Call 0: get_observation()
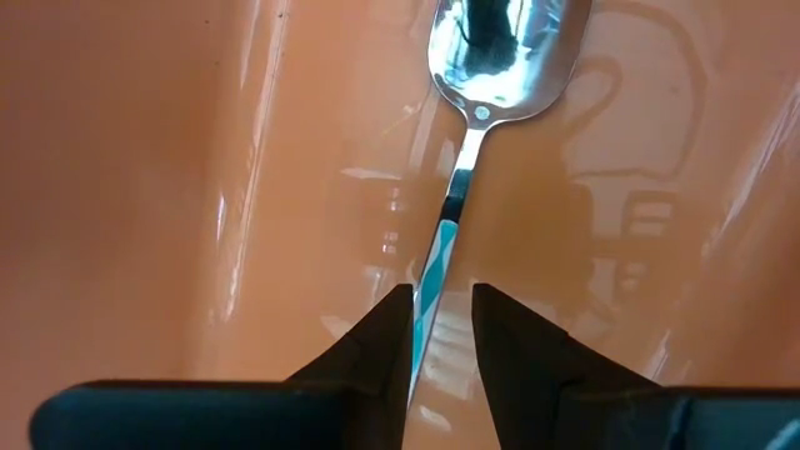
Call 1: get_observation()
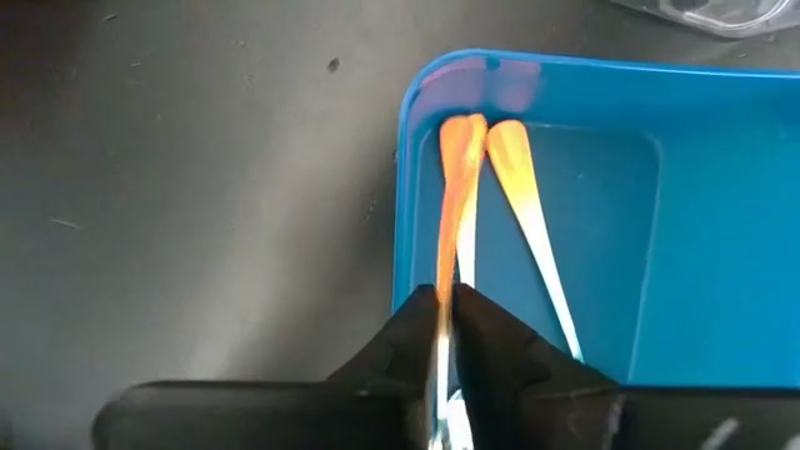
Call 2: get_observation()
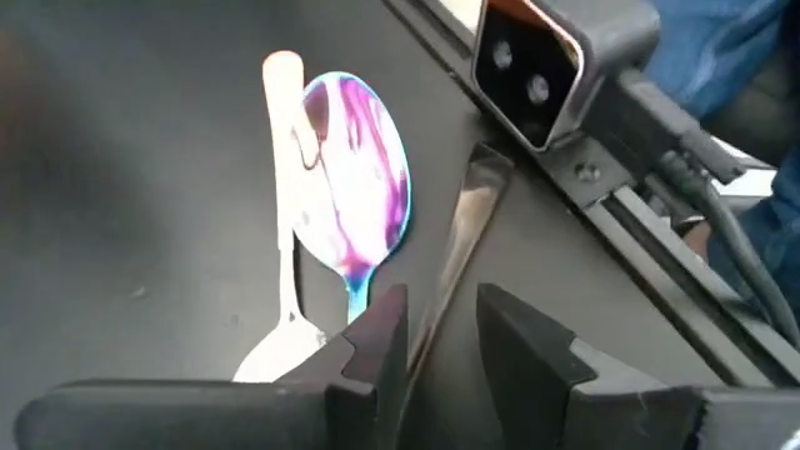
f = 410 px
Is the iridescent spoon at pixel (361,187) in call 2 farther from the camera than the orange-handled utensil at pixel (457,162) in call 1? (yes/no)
no
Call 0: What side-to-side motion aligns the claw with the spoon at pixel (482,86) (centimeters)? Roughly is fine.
1 right
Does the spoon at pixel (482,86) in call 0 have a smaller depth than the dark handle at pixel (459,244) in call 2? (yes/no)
yes
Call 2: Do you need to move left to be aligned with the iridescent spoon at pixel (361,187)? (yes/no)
yes
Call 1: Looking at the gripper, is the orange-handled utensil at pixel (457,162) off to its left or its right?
right
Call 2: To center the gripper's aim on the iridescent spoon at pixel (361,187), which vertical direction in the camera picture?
up
